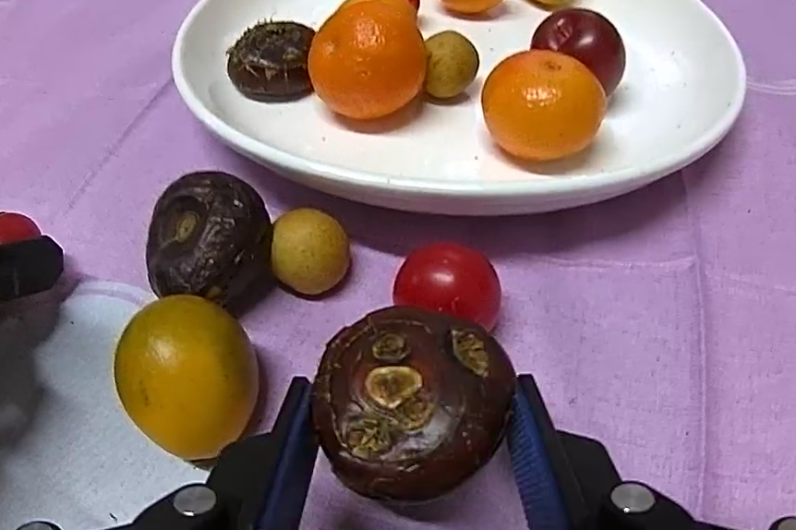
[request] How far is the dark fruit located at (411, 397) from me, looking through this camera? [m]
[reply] I'd say 0.106 metres.
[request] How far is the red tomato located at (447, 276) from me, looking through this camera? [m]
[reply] I'd say 0.146 metres.
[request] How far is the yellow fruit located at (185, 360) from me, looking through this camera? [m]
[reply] I'd say 0.122 metres.
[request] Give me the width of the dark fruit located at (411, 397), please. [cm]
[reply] I'd say 3.8 centimetres.
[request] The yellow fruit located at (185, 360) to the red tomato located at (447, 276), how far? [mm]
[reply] Roughly 69 millimetres in a straight line.
